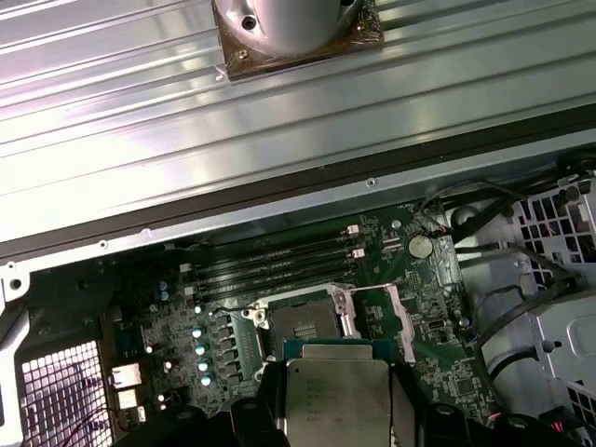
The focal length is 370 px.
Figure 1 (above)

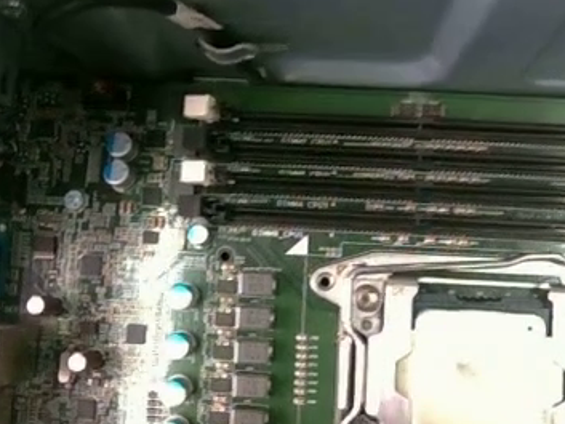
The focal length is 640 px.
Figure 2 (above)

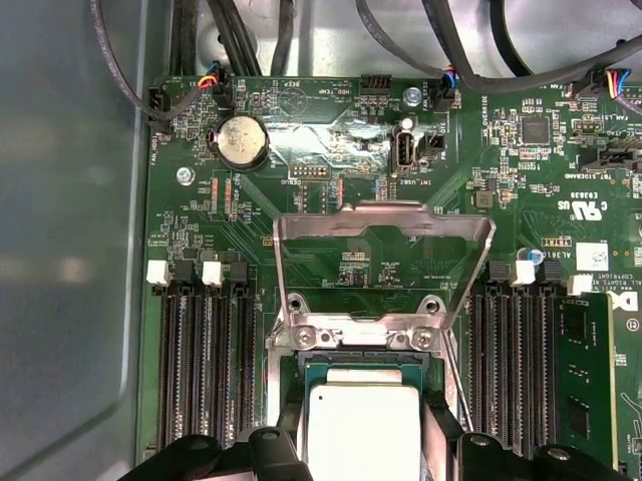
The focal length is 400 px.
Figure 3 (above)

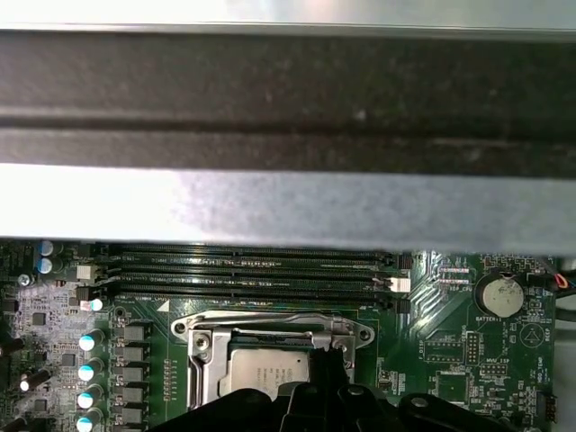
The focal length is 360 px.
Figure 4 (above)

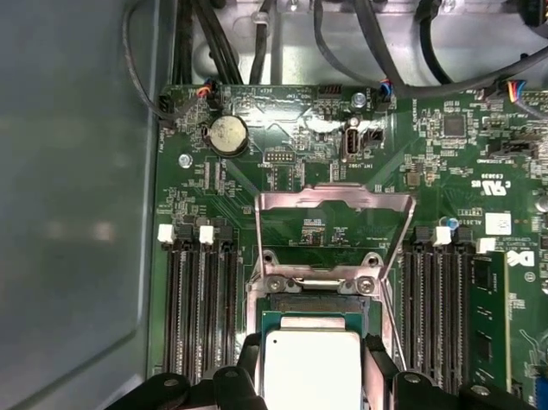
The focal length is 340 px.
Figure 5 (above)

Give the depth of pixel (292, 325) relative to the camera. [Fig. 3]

about 157 millimeters

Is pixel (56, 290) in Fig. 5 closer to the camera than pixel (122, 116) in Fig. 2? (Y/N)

Y

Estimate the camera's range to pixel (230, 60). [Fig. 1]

about 369 millimeters

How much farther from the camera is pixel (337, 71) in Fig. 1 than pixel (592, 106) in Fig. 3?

203 millimeters

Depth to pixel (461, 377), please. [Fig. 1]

about 310 millimeters

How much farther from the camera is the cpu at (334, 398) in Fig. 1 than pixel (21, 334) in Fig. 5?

46 millimeters

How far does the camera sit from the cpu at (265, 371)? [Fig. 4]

about 174 millimeters

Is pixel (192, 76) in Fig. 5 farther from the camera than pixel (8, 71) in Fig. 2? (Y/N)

Y

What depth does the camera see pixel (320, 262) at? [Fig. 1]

about 325 millimeters

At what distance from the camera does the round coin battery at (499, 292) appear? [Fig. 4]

about 173 millimeters

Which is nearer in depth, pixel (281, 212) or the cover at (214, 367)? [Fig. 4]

pixel (281, 212)

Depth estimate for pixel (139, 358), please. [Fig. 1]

about 314 millimeters

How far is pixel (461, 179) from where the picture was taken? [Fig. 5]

about 184 millimeters

